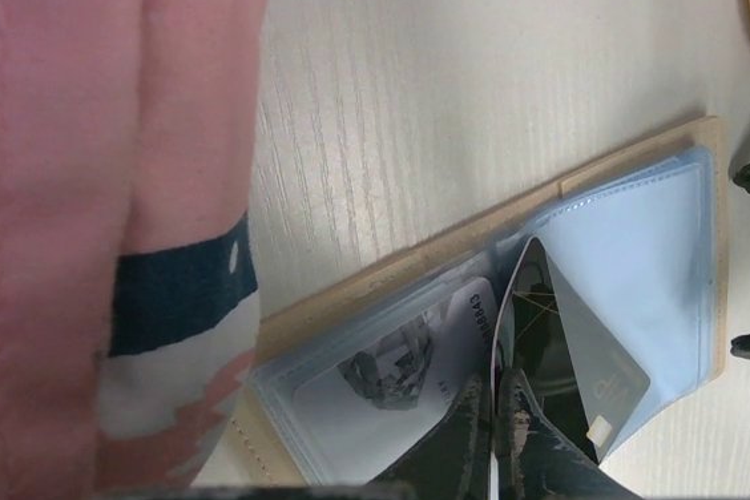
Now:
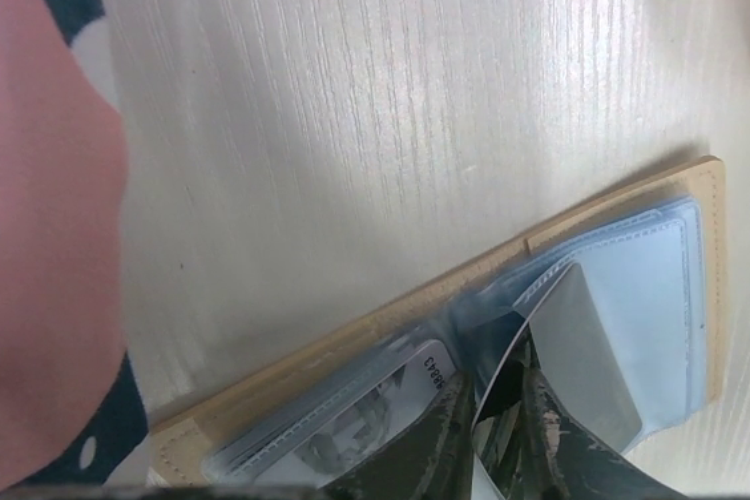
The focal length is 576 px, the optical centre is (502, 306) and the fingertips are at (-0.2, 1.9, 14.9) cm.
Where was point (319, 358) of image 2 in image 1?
[369, 287]
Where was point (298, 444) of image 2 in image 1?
[342, 359]
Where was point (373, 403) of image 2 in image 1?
[417, 331]
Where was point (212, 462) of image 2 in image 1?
[259, 372]
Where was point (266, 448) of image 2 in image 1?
[310, 361]
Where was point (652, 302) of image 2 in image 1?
[666, 254]
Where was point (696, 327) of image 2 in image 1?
[705, 283]
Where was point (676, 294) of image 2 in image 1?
[687, 246]
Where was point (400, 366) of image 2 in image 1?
[446, 298]
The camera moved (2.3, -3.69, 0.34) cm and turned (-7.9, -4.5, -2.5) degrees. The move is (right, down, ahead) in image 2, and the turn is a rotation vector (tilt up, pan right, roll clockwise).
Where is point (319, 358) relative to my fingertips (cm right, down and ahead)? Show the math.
In image 1: (369, 287)
Lens distortion: small
Corrected for the turn = (369, 287) rotated by (7.9, 4.5, 2.5) degrees = (417, 203)
Parallax in y = 203 - 358 = -155 px
Pixels from centre = 203 - 306 = -103 px
Depth = (focal length × move down - pixels from centre × move ahead) / parallax = (576 × (-3.69) - (-103) × 0.34) / (-155) = (-2125.44 - (-35.02)) / (-155) = -2090.42 / (-155) = 13.5 cm
Right of the camera = (x - centre x) × depth / focal length = (319 - 502) × 13.5 / 576 = -4.3 cm
Down from the camera = (y - centre y) × depth / focal length = (358 - 306) × 13.5 / 576 = 1.2 cm
Offset = (right, down, depth) - fingertips = (-4.3, 1.2, 13.5) - (-0.2, 1.9, 14.9) = (-4.1, -0.7, -1.4) cm
Between the fingers? maybe
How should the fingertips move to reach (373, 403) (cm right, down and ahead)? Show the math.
In image 1: (417, 331)
Lens distortion: small
Corrected for the turn = (417, 331) rotated by (7.9, 4.5, 2.5) degrees = (463, 249)
Parallax in y = 249 - 403 = -154 px
Pixels from centre = 249 - 306 = -57 px
Depth = (focal length × move down - pixels from centre × move ahead) / parallax = (576 × (-3.69) - (-57) × 0.34) / (-154) = (-2125.44 - (-19.38)) / (-154) = -2106.06 / (-154) = 13.7 cm
Right of the camera = (x - centre x) × depth / focal length = (373 - 502) × 13.7 / 576 = -3.1 cm
Down from the camera = (y - centre y) × depth / focal length = (403 - 306) × 13.7 / 576 = 2.3 cm
Offset = (right, down, depth) - fingertips = (-3.1, 2.3, 13.7) - (-0.2, 1.9, 14.9) = (-2.9, 0.4, -1.2) cm
Between the fingers? maybe
